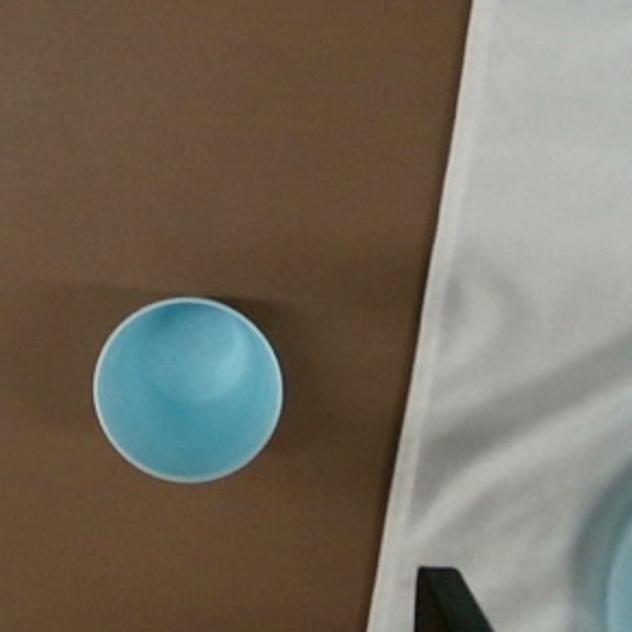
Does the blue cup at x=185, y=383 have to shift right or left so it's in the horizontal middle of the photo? right
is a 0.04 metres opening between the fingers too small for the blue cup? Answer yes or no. yes
